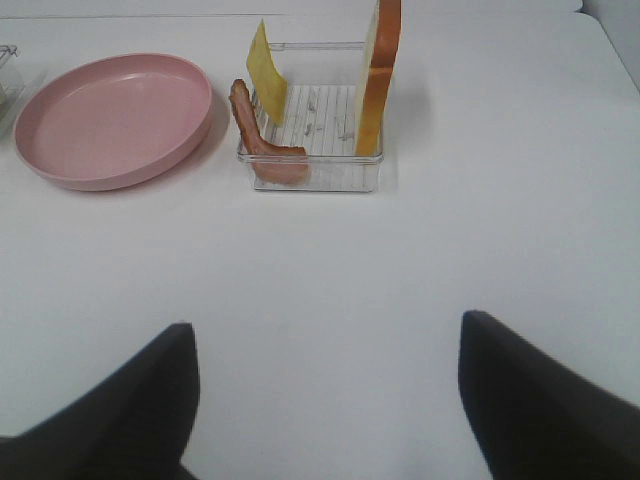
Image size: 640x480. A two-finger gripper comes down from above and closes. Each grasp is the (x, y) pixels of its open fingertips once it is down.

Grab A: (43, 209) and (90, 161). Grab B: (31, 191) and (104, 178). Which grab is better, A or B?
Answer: A

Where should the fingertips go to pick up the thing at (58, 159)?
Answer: [[162, 117], [230, 129]]

